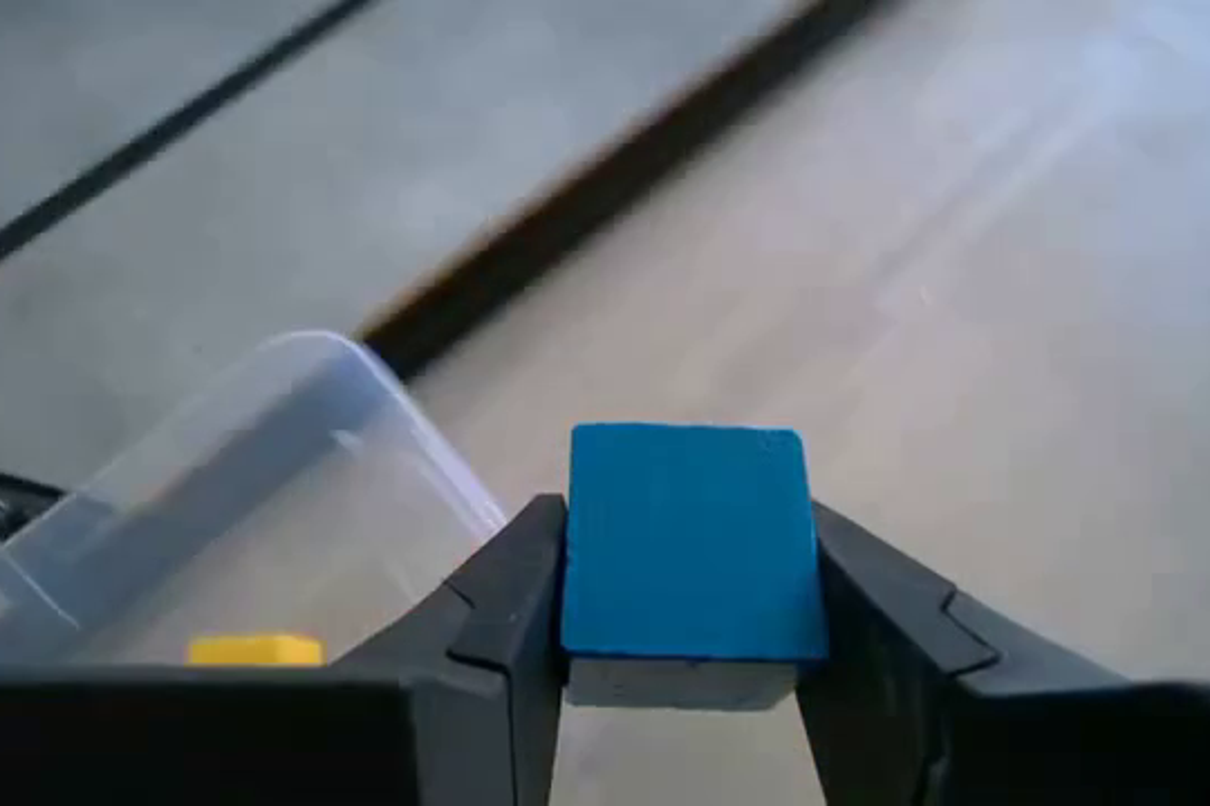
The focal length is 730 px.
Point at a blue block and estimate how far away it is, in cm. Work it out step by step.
Pixel: (691, 578)
Edge pixels: (568, 559), (816, 559)
Apparent size = 816 - 568 = 248 px
Real size ~ 2.9 cm
Depth = focal length * real size / apparent size = 730 * 2.9 / 248 = 8.5 cm
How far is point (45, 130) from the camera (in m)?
1.487
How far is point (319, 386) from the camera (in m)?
0.228
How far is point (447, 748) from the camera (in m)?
0.048
